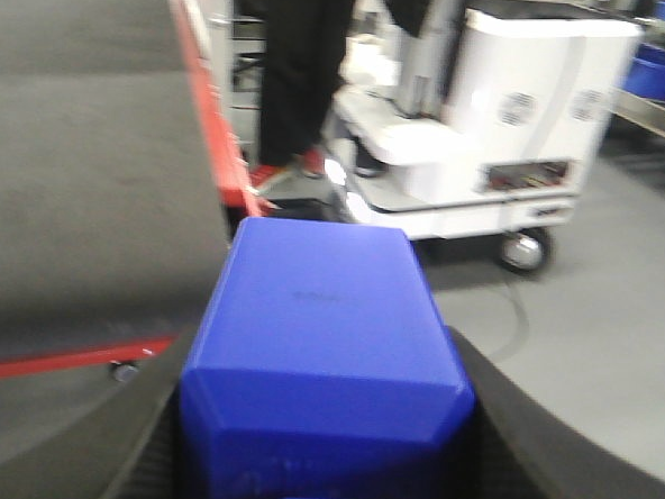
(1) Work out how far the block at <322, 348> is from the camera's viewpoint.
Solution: approximately 9.1 cm
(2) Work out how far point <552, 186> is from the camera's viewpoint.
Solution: approximately 176.0 cm
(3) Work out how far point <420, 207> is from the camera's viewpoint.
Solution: approximately 159.2 cm
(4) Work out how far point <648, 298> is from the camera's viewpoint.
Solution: approximately 190.3 cm
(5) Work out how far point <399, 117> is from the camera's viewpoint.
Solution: approximately 159.9 cm
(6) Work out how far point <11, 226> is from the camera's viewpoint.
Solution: approximately 54.6 cm
